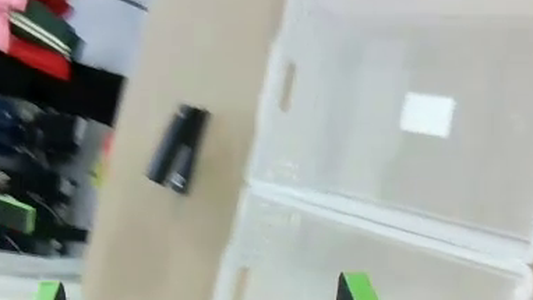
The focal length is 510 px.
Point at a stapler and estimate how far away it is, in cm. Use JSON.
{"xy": [177, 147], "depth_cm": 66.7}
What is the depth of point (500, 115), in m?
0.375
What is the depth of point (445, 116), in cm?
41.7
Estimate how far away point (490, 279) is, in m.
0.354
